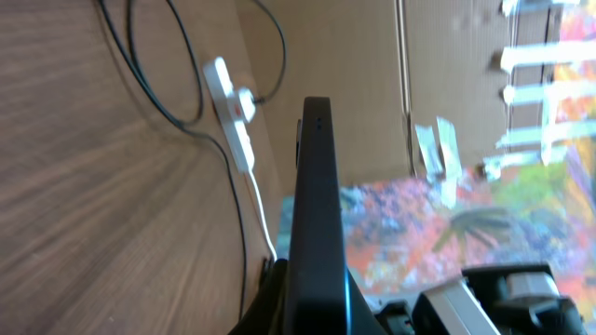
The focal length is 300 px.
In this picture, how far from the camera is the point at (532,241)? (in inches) 45.0in.
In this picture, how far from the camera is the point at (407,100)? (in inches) 36.5in.
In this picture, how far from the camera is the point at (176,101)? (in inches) 15.0in.
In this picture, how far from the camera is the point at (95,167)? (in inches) 9.0in.
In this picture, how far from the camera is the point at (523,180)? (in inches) 41.0in.
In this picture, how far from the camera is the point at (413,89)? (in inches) 36.0in.
